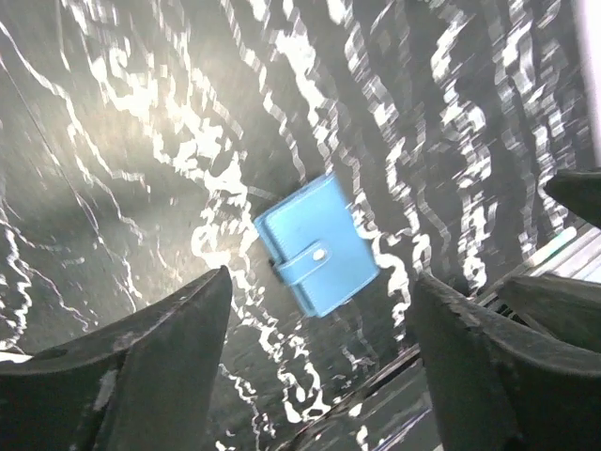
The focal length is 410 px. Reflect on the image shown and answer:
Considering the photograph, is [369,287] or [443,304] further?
[369,287]

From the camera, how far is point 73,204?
0.919 ft

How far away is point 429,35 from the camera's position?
392mm

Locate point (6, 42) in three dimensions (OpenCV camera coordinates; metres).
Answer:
(-0.178, -0.111, 0.256)

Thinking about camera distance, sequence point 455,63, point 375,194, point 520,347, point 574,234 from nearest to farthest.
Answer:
point 520,347, point 375,194, point 455,63, point 574,234

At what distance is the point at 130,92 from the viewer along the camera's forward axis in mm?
287

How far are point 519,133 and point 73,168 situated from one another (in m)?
0.456

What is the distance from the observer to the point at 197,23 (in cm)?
30.1

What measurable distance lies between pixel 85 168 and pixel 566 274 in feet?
1.926

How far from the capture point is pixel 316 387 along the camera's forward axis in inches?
15.01

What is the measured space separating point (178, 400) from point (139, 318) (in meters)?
0.023

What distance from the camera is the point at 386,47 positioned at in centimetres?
37.2

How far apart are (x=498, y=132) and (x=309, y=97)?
0.788 ft

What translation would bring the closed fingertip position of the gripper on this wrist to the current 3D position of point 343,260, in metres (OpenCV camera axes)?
(0.031, 0.012, 0.205)

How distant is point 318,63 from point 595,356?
321 millimetres

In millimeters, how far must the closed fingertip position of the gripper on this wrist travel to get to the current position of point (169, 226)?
191

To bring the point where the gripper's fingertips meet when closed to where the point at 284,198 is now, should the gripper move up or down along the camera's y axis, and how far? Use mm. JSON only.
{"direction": "up", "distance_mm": 42}

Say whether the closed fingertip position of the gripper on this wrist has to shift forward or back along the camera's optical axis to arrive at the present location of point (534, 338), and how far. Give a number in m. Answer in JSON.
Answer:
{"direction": "back", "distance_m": 0.068}

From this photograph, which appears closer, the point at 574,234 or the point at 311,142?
the point at 311,142

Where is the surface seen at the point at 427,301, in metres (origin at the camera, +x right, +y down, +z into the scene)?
(0.041, 0.024, 0.127)

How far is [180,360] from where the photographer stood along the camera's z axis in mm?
104

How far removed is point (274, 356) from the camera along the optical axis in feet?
1.175

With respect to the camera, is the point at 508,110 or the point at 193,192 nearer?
the point at 193,192

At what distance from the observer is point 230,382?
0.343 metres

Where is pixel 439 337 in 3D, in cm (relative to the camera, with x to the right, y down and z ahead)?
(4.0, 3.3, 11.6)

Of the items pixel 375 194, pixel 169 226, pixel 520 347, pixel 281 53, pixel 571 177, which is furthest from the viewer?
pixel 375 194

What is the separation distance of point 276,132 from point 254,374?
0.679 ft
